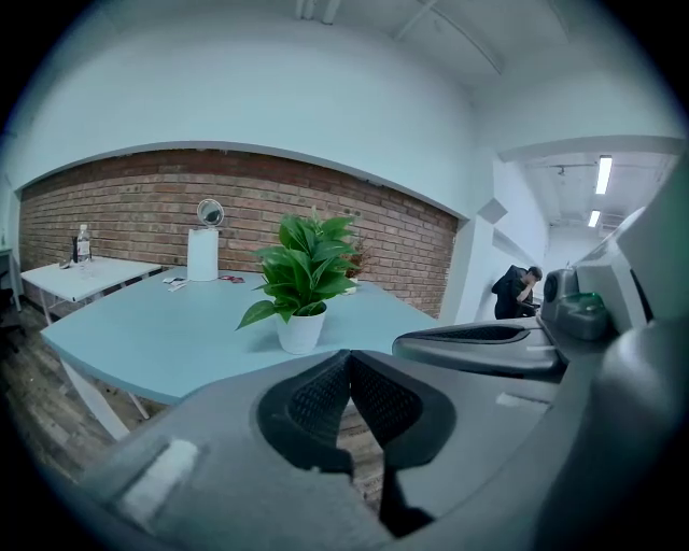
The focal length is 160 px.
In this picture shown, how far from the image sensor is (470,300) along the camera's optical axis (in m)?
1.313

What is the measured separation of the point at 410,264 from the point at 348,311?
849 mm

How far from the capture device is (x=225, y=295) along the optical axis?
48.1 cm

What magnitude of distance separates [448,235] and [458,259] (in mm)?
245

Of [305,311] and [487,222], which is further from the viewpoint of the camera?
[487,222]

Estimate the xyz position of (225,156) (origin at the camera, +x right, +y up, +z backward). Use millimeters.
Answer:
(-648, 633, -643)

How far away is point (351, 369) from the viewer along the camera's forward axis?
99 millimetres

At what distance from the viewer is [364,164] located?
31.34 inches

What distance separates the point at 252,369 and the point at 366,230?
37.55 inches

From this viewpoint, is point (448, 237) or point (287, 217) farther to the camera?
point (448, 237)

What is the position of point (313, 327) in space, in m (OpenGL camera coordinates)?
(-0.059, -0.100, -0.290)

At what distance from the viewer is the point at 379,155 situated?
81.3 centimetres

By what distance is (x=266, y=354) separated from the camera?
0.275 m

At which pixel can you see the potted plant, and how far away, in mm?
[300,281], 245 mm

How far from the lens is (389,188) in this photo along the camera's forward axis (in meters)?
1.016

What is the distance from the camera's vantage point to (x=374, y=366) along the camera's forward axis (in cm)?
8.4

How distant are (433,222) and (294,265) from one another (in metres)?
1.329

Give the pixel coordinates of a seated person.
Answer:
[516,290]

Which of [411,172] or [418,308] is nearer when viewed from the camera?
[411,172]
